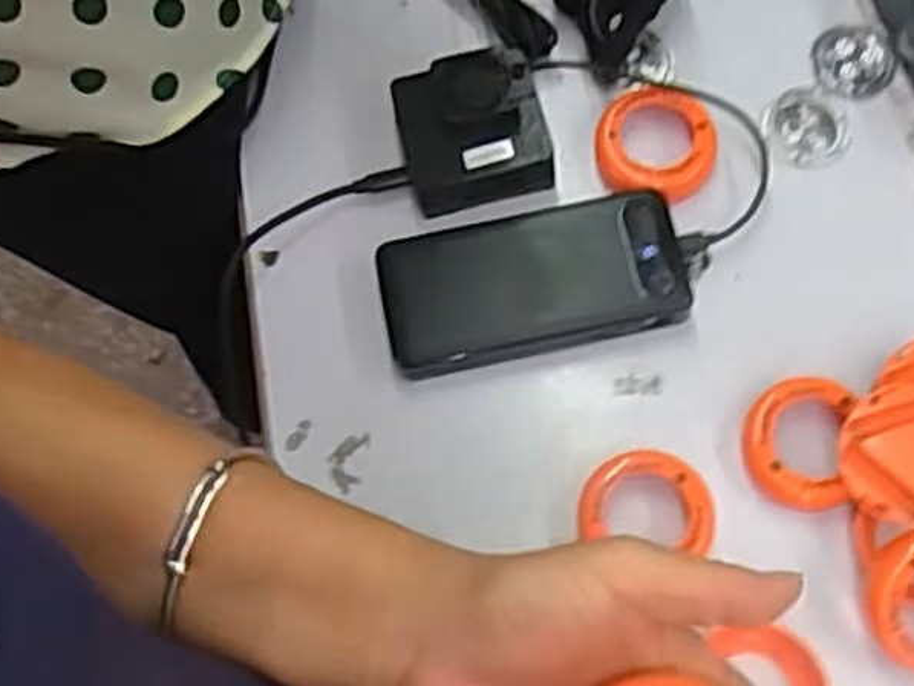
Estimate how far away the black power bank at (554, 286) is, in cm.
53.7
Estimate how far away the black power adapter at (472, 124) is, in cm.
54.7
